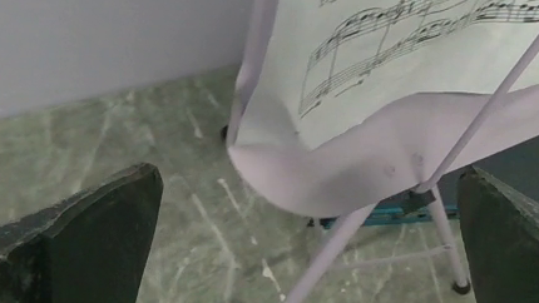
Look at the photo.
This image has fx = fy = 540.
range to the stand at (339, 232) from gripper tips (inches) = 11
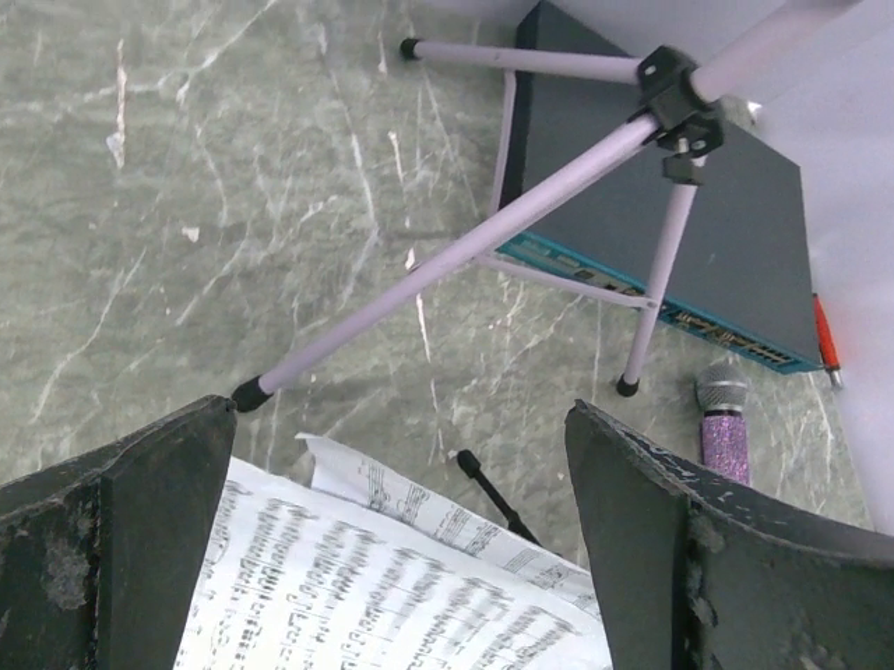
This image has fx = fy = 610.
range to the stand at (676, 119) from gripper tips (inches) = 10
